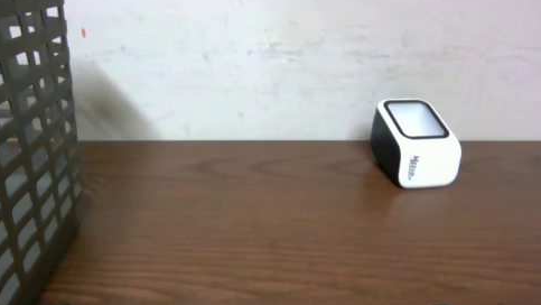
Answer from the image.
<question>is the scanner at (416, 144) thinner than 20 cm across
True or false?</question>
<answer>True.</answer>
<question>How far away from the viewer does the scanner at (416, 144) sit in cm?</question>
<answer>Roughly 46.8 cm.</answer>
